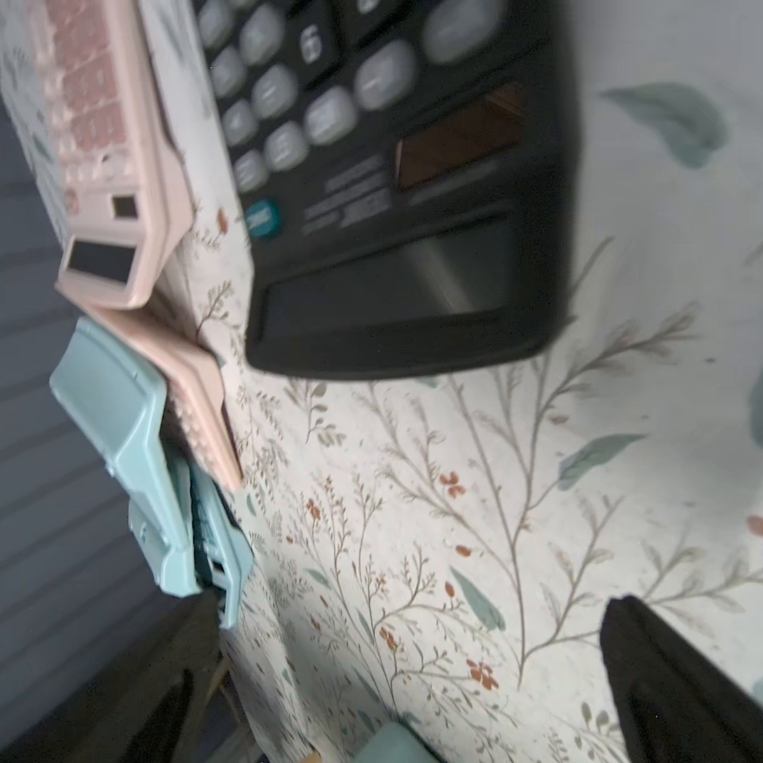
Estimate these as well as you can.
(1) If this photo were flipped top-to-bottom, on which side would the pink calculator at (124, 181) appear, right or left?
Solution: Left
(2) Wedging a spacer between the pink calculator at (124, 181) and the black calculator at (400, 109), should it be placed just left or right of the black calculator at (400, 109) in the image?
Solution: Left
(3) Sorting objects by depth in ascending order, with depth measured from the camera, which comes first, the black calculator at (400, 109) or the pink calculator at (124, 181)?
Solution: The black calculator
